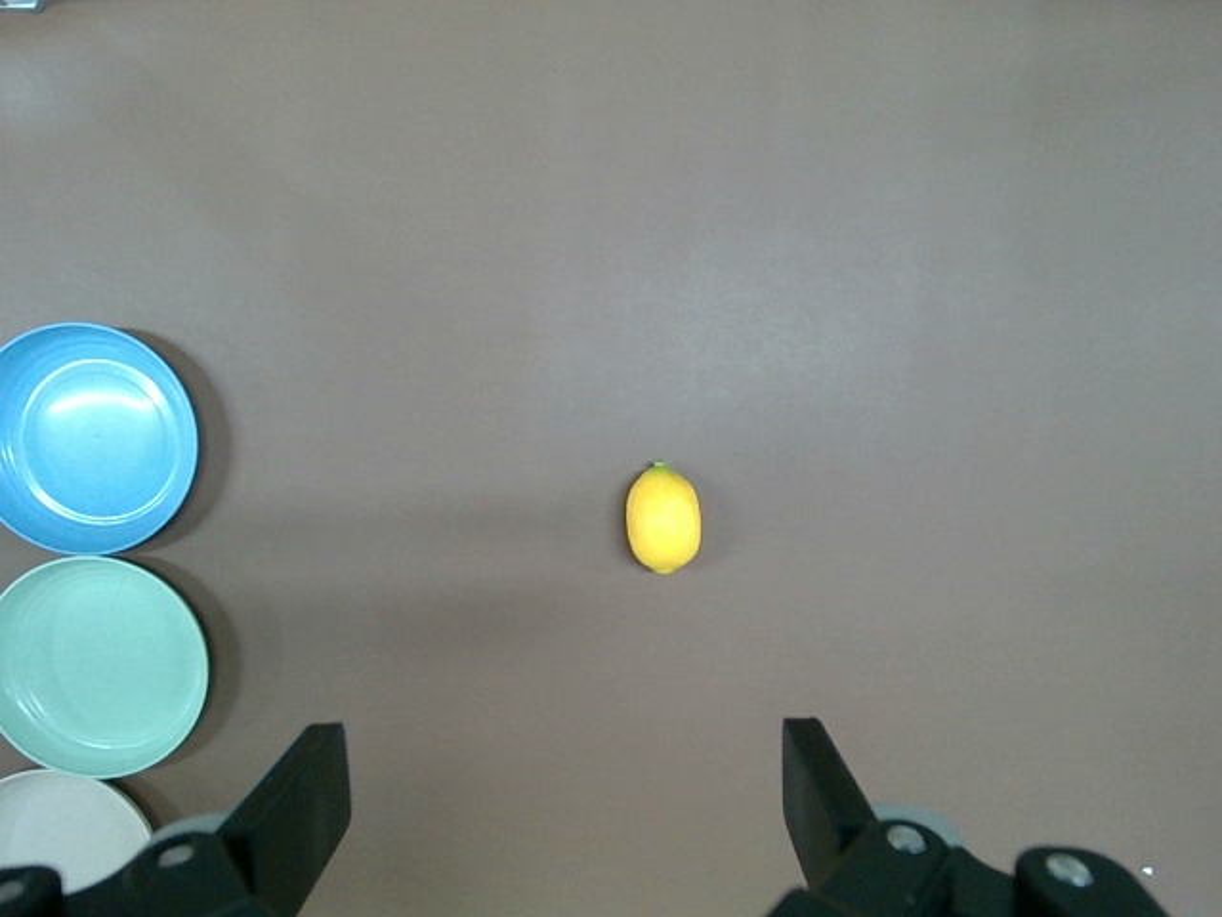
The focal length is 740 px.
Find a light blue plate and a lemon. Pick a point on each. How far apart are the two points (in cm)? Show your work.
Light blue plate: at (100, 438), depth ≈ 63.8 cm
Lemon: at (663, 507), depth ≈ 59.0 cm
Difference in the image plane ≈ 49.1 cm
Depth difference = 63.8 - 59.0 = 4.8 cm
Total distance = sqrt(difference in the image plane^2 + depth difference^2) = sqrt(49.1^2 + 4.8^2) = 49.3 cm
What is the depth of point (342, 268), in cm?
63.4
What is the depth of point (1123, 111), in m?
0.62
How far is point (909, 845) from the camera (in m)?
0.10
